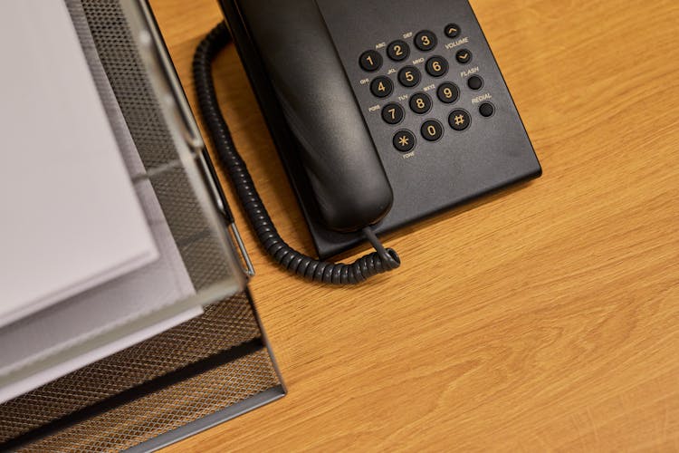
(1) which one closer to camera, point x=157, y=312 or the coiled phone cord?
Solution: Point x=157, y=312.
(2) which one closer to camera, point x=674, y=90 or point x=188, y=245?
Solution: Point x=188, y=245.
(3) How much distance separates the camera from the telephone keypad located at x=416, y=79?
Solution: Roughly 0.61 meters.
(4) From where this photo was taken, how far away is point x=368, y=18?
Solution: Roughly 0.62 meters.
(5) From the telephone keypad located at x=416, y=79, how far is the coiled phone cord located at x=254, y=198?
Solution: Roughly 0.13 meters.
